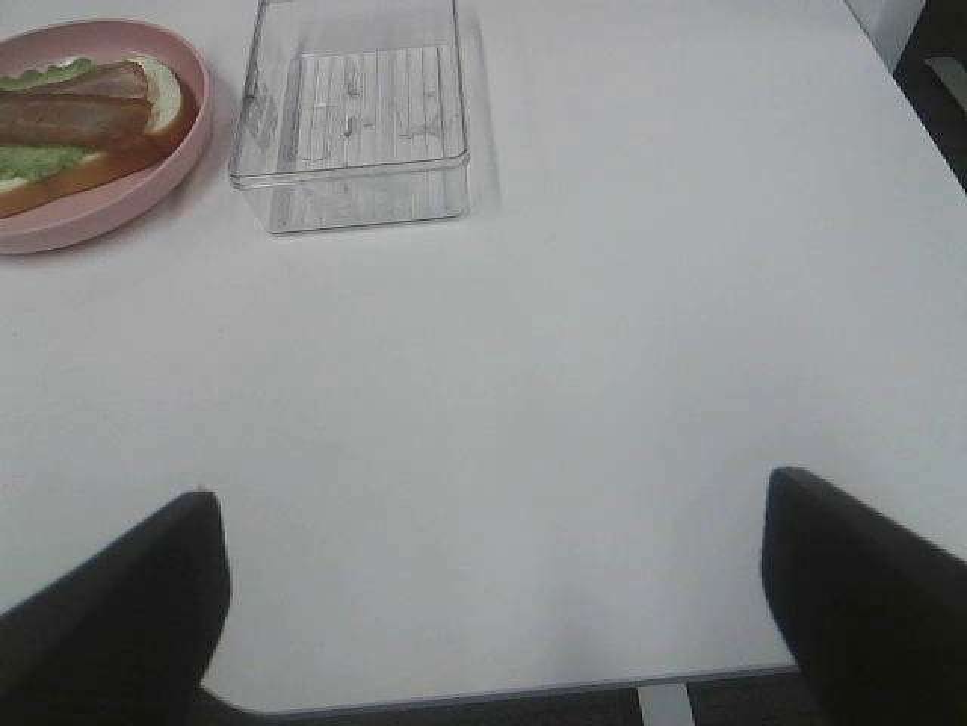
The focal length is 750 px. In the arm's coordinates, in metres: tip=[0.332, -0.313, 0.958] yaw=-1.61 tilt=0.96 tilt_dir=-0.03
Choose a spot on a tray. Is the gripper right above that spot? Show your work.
Tray: pixel (355, 123)
Going straight down, the gripper lands: below the picture
Offset right in the picture ≈ -0.079 m
Offset up in the picture ≈ 0.358 m
Picture right, in the arm's axes = (cos(yaw), sin(yaw)) = (cos(-1.61), sin(-1.61)) = (-0.039, -0.999)
Picture up, in the arm's axes = (-sin(yaw), cos(yaw)) = (0.999, -0.039)
Move = offset right · picture right + offset up · picture up = -0.079 · (-0.039, -0.999) + 0.358 · (0.999, -0.039) = (0.361, 0.065) m
Target = tip + move = (0.332, -0.313) + (0.361, 0.065) = (0.693, -0.248) m
Distance to move = √(0.361² + 0.065²) = 0.367 m
Lined up (within 0.02 m)? 0.367 ≥ 0.02, so no
